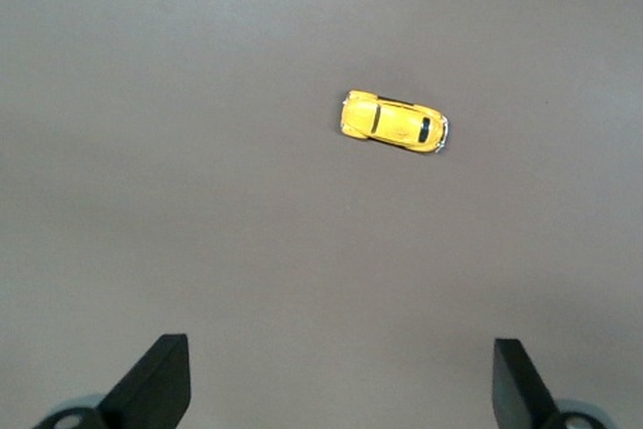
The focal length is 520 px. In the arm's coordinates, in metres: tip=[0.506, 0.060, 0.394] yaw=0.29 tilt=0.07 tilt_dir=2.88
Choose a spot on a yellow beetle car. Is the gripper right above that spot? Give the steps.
Yellow beetle car: pixel (417, 128)
Going straight down, the gripper lands at: (388, 186)
Gap right in the picture ~ 0.031 m
Gap up in the picture ~ 0.064 m
Picture right, in the arm's axes = (cos(yaw), sin(yaw)) = (cos(0.29), sin(0.29)) = (0.958, 0.286)
Picture up, in the arm's axes = (-sin(yaw), cos(yaw)) = (-0.286, 0.958)
Move = gap right * picture right + gap up * picture up = 0.031 * (0.958, 0.286) + 0.064 * (-0.286, 0.958) = (0.011, 0.070) m
New position = tip + move = (0.506, 0.060) + (0.011, 0.070) = (0.517, 0.130) m
Distance to move = sqrt(0.011**2 + 0.070**2) = 0.071 m
Lined up (within 0.02 m)? 0.071 >= 0.02, so no
